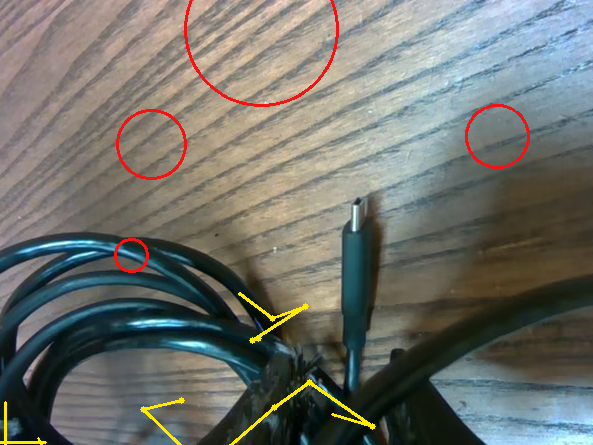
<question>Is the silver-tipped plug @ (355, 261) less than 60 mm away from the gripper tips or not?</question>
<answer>yes</answer>
